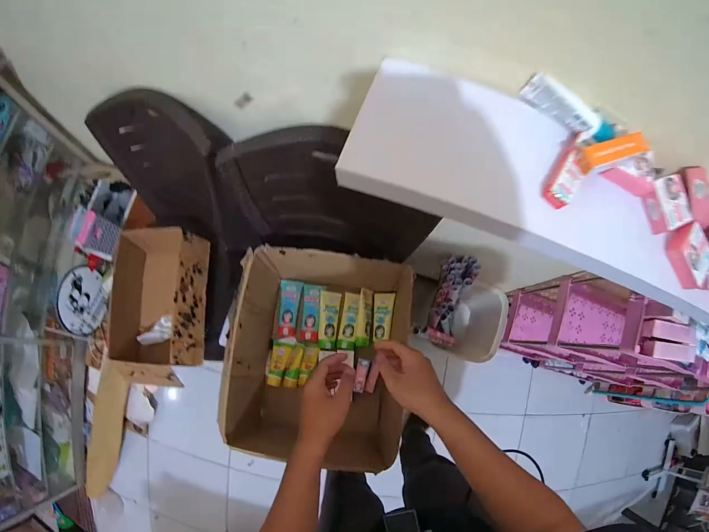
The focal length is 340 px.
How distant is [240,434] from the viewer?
60.5cm

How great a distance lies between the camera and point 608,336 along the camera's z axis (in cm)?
75.5

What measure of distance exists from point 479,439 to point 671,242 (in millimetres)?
341

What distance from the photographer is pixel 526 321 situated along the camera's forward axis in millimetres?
1018

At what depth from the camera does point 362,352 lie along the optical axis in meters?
0.811

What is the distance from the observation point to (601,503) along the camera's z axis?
1193 mm

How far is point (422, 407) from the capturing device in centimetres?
41.7

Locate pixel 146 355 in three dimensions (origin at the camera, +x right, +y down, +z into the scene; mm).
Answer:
(-579, 244, 794)

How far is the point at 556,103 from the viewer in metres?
0.281

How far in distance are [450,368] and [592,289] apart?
0.645 meters

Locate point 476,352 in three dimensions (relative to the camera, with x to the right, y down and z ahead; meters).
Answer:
(0.399, 0.287, 1.053)

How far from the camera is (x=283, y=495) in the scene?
1.183 feet

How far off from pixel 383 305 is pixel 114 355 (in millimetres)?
712

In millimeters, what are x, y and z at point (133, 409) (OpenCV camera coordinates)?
(-877, 554, 1050)

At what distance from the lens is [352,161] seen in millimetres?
310
